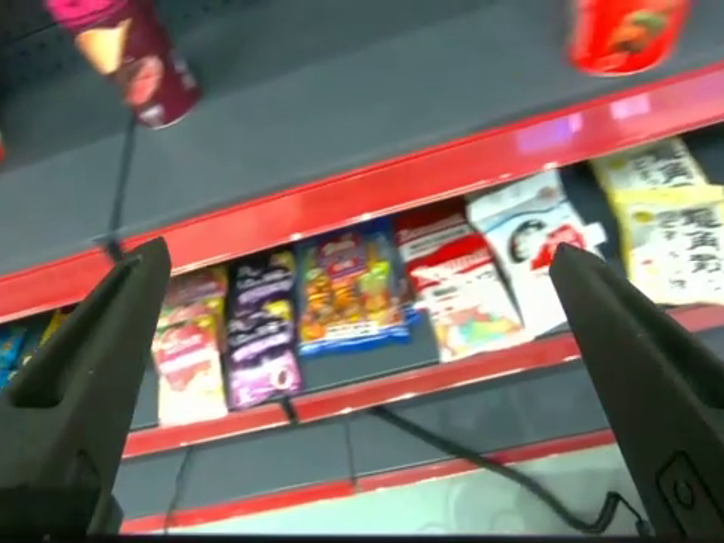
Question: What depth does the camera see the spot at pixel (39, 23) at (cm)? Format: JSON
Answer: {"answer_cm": 53.2}

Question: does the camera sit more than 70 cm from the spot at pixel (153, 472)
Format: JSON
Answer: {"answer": true}

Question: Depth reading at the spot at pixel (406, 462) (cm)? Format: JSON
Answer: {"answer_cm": 102.3}

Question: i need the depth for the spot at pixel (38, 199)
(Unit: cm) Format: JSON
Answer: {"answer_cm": 44.2}

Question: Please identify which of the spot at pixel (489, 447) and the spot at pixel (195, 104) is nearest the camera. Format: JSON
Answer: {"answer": "spot at pixel (195, 104)"}

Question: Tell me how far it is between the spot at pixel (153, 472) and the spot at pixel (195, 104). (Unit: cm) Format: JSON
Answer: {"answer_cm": 95.6}

